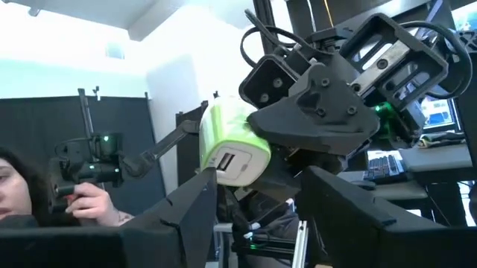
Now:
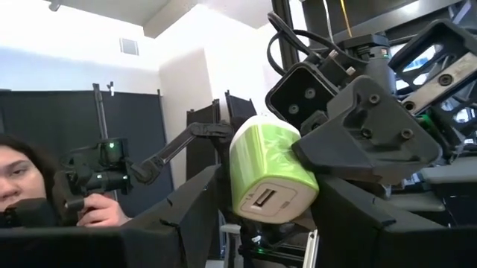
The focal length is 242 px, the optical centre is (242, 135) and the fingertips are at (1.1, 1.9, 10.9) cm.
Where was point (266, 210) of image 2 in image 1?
[229, 173]
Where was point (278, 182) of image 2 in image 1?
[234, 145]
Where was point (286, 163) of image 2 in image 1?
[242, 131]
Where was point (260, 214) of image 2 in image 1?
[225, 178]
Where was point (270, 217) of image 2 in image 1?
[233, 180]
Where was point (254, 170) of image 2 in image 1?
[214, 136]
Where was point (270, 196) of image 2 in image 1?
[231, 160]
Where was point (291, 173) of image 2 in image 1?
[245, 138]
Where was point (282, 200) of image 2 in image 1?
[240, 163]
